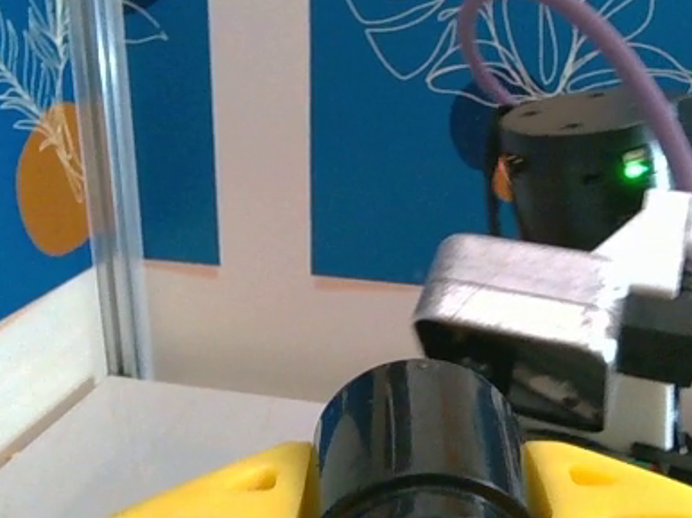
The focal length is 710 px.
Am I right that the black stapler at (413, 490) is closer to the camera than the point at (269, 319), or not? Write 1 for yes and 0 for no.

1

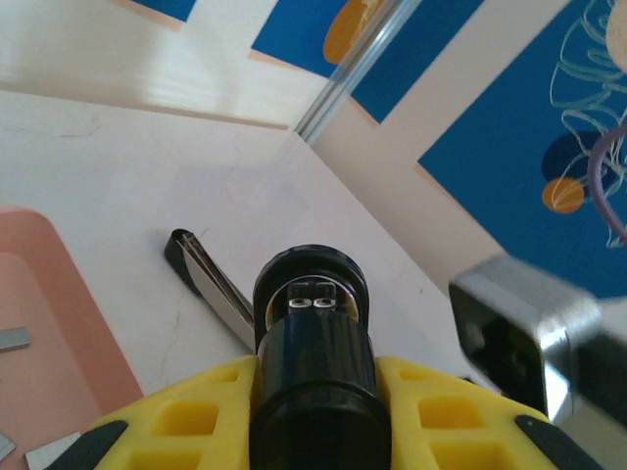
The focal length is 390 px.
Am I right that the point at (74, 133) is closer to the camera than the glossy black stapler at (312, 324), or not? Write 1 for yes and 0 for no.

0

